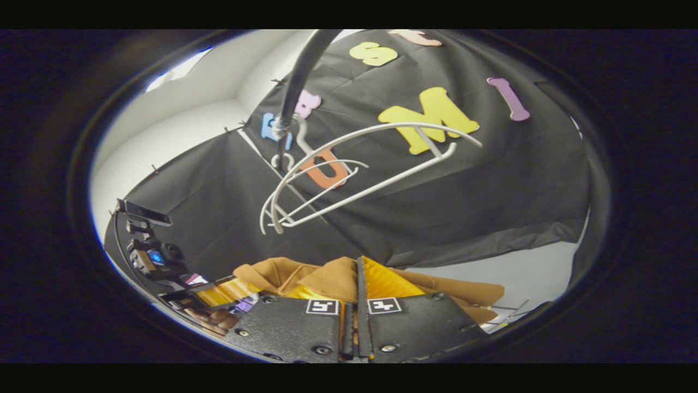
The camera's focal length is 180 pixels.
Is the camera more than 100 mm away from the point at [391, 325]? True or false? false
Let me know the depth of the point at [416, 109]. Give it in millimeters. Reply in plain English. The camera is separated from the point at [416, 109] by 666 mm.
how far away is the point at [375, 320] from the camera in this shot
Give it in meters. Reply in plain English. The range from the camera to the point at [375, 320] is 0.064 m.
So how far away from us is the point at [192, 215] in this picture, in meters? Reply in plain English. The z-distance from the camera to the point at [192, 215] is 0.976 m.
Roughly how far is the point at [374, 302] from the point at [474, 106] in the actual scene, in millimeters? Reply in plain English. As the crow flies, the point at [374, 302] to the point at [474, 106] is 872 mm.
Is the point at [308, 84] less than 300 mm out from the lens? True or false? false
